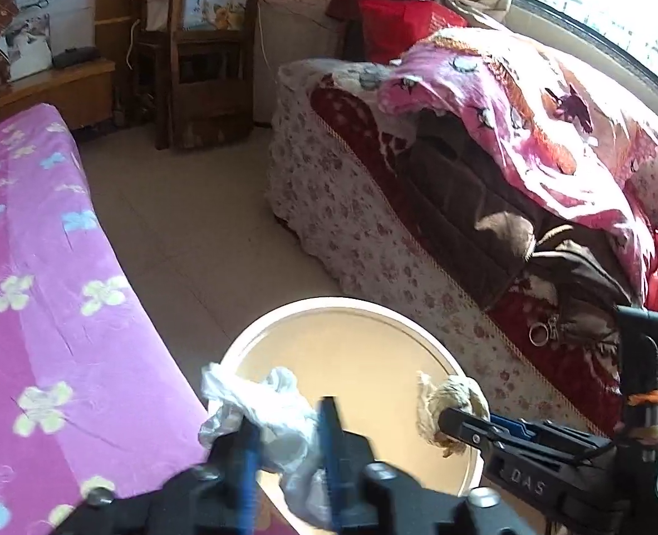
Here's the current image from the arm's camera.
Can you tell how far the crumpled white tissue seen at column 270, row 428 is from the camera? Roughly is fine.
4 inches
Camera distance of the point at column 494, row 81? Roughly is fine.
19 inches
Is the point at column 506, row 148 set back farther from the camera than the point at column 90, row 474? Reply YES or NO.
YES
Which is farther away in this picture, the point at column 451, row 304 or the point at column 121, row 204?
The point at column 121, row 204
